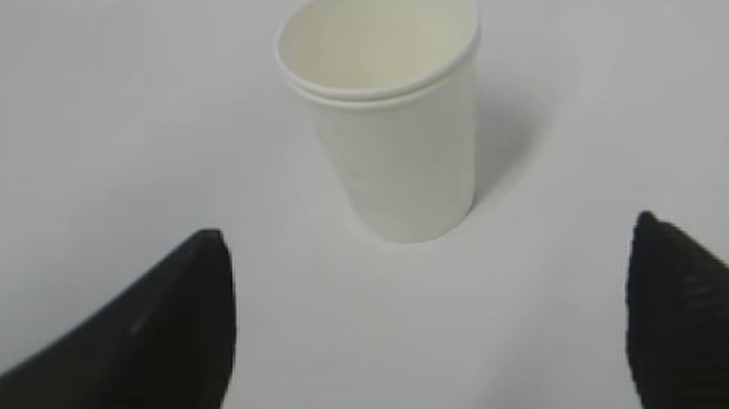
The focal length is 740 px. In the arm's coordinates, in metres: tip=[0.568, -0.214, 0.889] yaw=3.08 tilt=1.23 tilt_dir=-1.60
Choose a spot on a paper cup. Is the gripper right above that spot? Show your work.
Paper cup: pixel (378, 52)
Where the gripper would land: below the image
Offset right in the image ~ -0.026 m
Offset up in the image ~ 0.167 m
Image right, in the arm's axes = (cos(yaw), sin(yaw)) = (cos(3.08), sin(3.08)) = (-0.998, 0.062)
Image up, in the arm's axes = (-sin(yaw), cos(yaw)) = (-0.062, -0.998)
Move = offset right * image right + offset up * image up = -0.026 * (-0.998, 0.062) + 0.167 * (-0.062, -0.998) = (0.016, -0.168) m
Goal = tip + move = (0.568, -0.214) + (0.016, -0.168) = (0.584, -0.382) m
Distance to move = sqrt(0.016**2 + (-0.168)**2) = 0.169 m
Lined up (within 0.02 m)? 0.169 >= 0.02, so no
